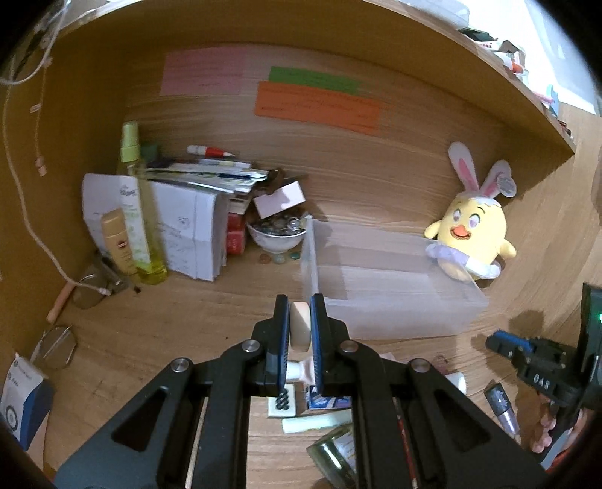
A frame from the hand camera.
- depth offset the surface at [171, 257] relative to the green spray bottle at [137, 211]: 7.1 cm
- the small cream eraser-like block at [300, 327] range from camera: 10.6 cm
- the surface at [321, 154] distance to camera: 38.2 cm
- distance from camera to the surface at [387, 59]: 25.6 cm
- the surface at [238, 436] depth (from camera): 3.8 cm
- the small cream eraser-like block at [300, 327] to the green spray bottle at [137, 211] straight line: 23.8 cm
- the surface at [387, 59] distance from the surface at [272, 234]: 33.8 cm
- depth gap the surface at [184, 147] vs the surface at [412, 357]: 10.2 cm
